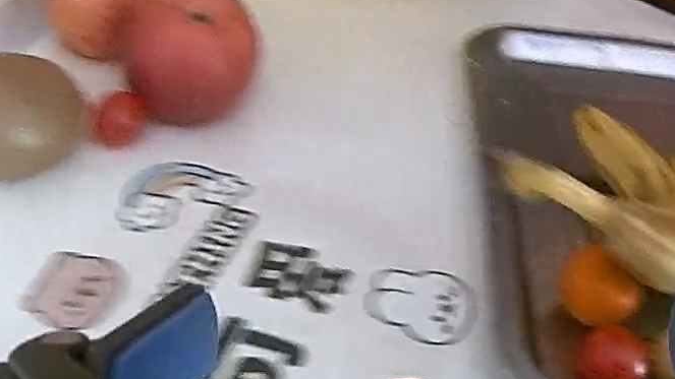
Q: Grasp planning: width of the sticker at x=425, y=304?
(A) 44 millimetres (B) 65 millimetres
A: A
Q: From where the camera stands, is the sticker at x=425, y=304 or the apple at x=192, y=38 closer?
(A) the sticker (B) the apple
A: A
